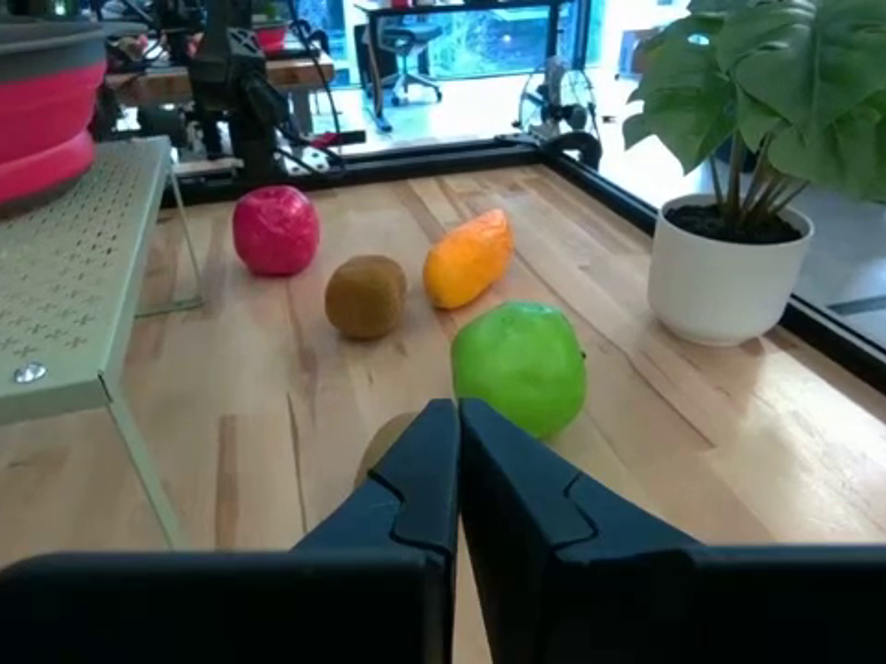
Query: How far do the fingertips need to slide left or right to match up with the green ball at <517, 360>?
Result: Right: 0.045 metres
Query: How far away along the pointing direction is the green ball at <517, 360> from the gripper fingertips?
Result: 0.188 metres
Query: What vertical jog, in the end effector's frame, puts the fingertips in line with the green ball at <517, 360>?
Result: Down: 0.069 metres
